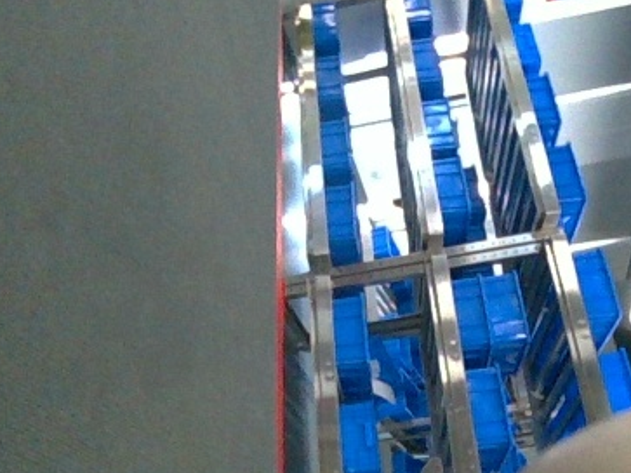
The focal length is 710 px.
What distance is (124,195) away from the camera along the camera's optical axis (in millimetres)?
438

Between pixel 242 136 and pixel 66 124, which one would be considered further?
pixel 242 136

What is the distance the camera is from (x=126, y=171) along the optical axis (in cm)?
44.9

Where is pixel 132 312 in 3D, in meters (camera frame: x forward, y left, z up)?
(0.413, 0.103, -0.044)

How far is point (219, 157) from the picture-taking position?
25.14 inches

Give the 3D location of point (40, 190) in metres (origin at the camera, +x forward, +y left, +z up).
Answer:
(0.351, 0.128, 0.021)

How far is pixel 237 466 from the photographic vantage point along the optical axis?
0.515m

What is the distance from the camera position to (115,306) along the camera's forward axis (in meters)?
0.396

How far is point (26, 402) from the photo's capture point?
0.302m

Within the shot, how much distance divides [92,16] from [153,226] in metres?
0.129

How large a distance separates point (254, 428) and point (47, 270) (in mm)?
277

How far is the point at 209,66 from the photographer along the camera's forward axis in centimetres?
66.6

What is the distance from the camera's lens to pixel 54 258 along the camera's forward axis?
34.9 cm

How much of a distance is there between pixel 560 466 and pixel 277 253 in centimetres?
73.8

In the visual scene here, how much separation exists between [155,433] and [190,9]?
39.0 cm

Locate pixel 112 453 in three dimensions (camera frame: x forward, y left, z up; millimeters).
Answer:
(356, 102, -110)

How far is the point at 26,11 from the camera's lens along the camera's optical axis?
1.238ft

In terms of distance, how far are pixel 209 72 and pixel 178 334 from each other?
28.7 centimetres

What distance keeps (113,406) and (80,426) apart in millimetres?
35
